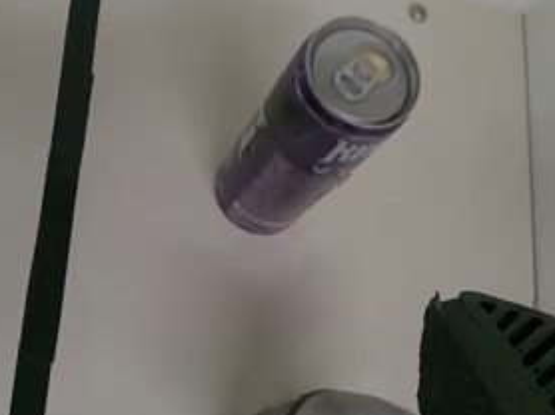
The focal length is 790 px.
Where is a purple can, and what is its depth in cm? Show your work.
Pixel: (310, 130)
Edges: (267, 95), (360, 161)
Size in the image = sqrt((360 - 267)**2 + (161 - 95)**2) = 114 px
Real size ~ 5.3 cm
Depth = focal length * real size / size in the image = 790 * 5.3 / 114 = 36.7 cm
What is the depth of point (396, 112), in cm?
34.3
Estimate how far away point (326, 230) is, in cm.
48.8
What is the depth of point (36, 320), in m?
0.430
